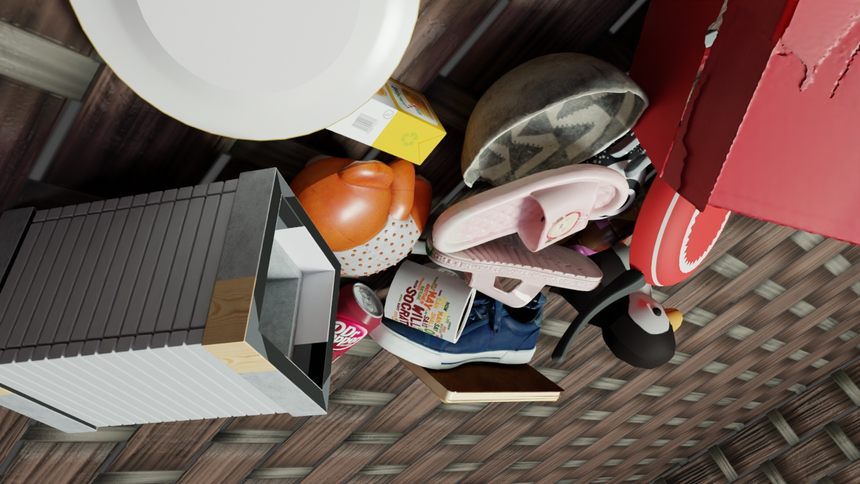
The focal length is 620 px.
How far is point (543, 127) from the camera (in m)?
0.538
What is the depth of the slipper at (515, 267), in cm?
74.5
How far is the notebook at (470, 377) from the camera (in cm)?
87.9
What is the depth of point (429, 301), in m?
0.716
